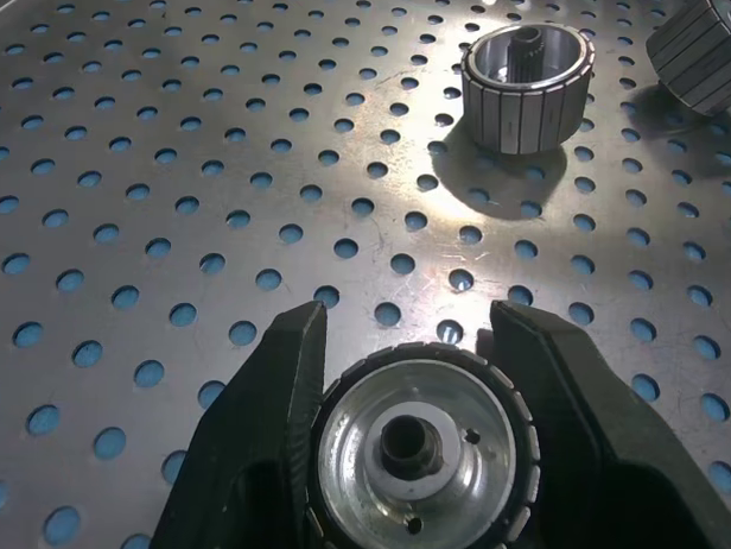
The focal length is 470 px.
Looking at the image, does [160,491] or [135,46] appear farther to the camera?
[135,46]

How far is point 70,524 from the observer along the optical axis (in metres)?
0.084

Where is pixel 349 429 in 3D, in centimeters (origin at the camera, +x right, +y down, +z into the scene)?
(-0.3, 2.7, 8.0)

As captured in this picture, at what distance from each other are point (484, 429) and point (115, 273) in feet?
0.309

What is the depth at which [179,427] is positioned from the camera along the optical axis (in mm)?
94

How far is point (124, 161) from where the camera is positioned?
0.135 metres

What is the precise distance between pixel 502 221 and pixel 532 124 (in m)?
0.030

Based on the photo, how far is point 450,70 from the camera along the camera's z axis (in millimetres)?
169

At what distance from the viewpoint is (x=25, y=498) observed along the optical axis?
3.40 inches

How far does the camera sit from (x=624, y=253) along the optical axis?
0.415 feet

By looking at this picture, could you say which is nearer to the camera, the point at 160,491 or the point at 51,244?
the point at 160,491

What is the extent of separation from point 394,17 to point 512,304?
0.449 ft

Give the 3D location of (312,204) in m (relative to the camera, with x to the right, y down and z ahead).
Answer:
(-0.015, -0.019, 0.130)

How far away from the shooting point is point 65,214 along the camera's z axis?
12.5cm

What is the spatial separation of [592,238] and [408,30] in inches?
4.39

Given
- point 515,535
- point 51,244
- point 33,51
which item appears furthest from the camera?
point 33,51

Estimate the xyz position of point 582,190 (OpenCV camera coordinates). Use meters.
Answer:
(0.065, -0.025, 0.140)

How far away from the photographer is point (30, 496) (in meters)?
0.087

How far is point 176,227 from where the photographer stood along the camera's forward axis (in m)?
0.123

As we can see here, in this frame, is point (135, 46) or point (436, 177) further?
point (135, 46)

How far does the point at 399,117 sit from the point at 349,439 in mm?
111

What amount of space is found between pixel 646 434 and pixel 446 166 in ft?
0.321

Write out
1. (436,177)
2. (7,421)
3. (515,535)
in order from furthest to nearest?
(436,177) → (7,421) → (515,535)
